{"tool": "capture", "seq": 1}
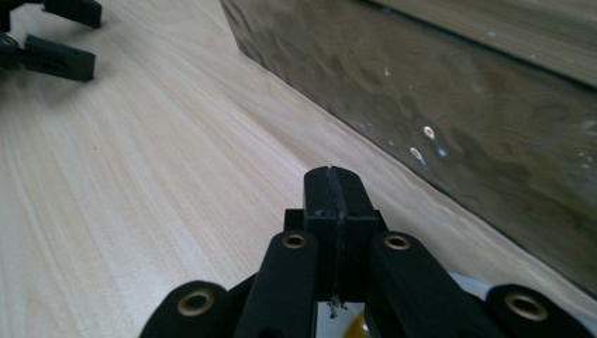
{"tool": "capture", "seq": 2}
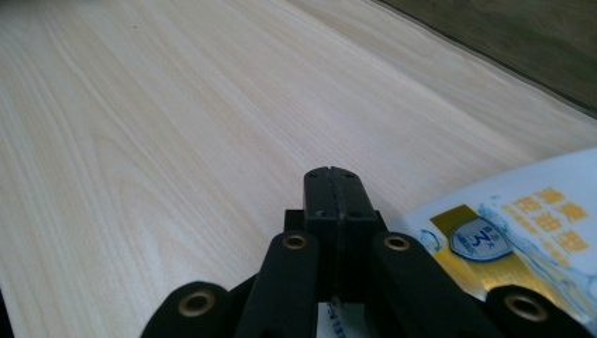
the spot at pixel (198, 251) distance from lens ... 5.3 inches.
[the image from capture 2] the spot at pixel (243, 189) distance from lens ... 5.7 inches.
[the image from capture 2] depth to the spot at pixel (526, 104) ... 5.6 inches.
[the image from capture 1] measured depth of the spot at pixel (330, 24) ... 4.9 inches.
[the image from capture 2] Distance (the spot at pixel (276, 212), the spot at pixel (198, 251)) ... 1.5 inches.
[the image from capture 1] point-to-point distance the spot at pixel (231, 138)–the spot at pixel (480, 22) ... 5.5 inches.
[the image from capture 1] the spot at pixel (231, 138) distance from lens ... 7.3 inches.
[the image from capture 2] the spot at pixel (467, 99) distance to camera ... 5.8 inches.
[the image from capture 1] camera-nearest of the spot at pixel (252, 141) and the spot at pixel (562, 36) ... The spot at pixel (562, 36).
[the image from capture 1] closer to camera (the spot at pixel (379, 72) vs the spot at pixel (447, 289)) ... The spot at pixel (447, 289).
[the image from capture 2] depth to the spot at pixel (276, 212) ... 5.4 inches.
